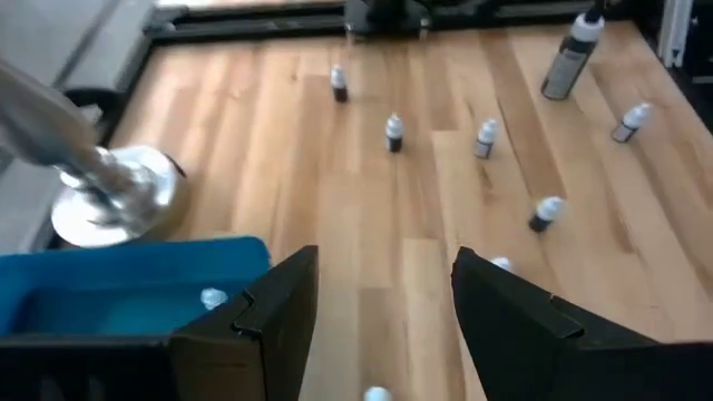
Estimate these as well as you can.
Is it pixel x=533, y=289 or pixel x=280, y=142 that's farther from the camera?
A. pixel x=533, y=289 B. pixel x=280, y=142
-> B.
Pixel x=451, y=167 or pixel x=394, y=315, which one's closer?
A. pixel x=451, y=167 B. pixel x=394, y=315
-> B.
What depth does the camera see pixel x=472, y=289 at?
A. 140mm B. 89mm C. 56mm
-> B.
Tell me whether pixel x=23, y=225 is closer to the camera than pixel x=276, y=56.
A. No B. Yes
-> B.
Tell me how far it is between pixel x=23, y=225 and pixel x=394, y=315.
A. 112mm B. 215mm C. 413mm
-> C.
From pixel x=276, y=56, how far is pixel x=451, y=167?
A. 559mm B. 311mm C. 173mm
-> B.
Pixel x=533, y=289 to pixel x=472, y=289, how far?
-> 16mm
